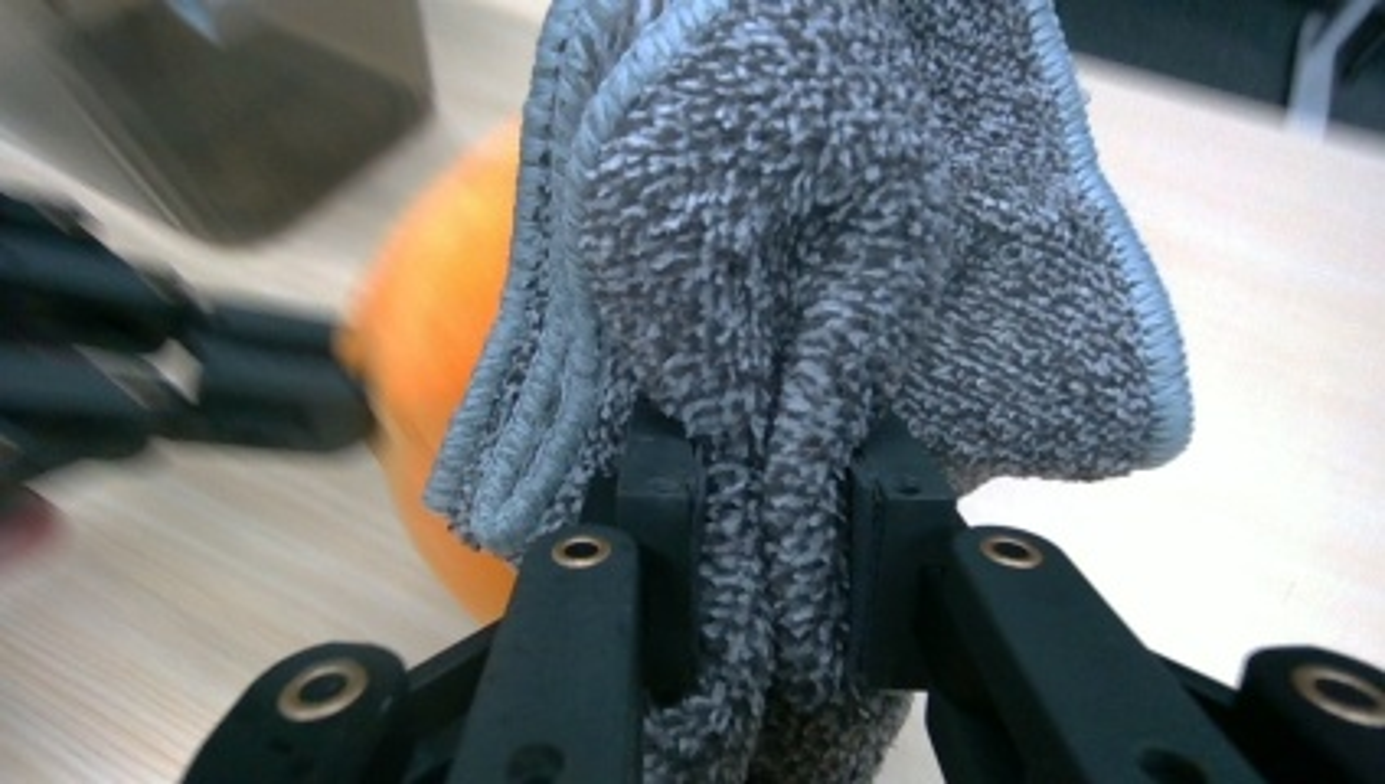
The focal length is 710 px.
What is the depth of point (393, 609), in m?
0.205
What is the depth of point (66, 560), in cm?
21.0
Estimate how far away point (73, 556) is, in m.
0.210
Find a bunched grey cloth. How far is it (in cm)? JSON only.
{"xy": [850, 230], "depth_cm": 7.9}
